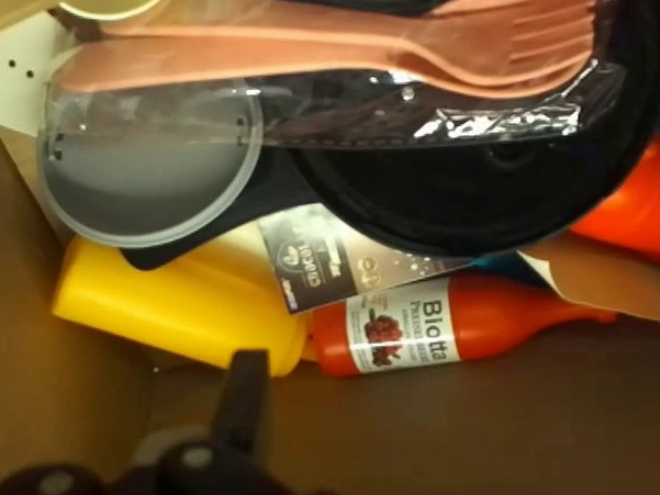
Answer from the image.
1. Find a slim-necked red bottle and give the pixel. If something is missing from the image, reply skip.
[433, 323]
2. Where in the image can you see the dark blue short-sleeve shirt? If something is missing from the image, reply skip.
skip
